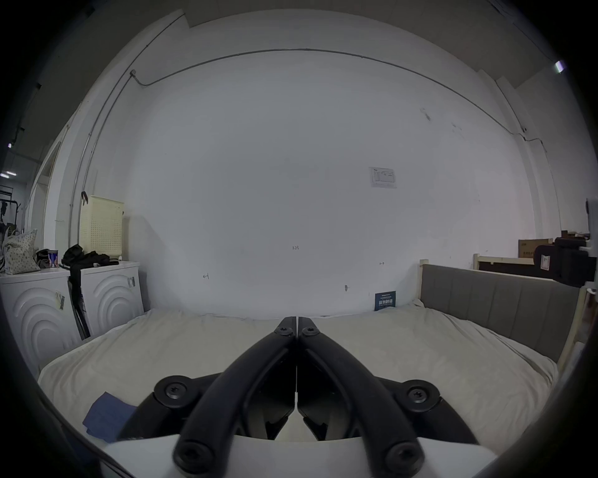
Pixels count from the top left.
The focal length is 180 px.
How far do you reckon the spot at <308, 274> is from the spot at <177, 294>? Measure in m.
1.020

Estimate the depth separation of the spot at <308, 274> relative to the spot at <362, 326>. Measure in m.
0.267

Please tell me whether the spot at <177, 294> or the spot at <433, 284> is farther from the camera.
spot at <177, 294>

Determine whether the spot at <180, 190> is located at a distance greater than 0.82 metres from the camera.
yes

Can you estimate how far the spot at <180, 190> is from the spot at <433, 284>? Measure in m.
1.949

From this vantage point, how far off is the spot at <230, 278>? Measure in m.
1.140

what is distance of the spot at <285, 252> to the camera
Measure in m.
1.155

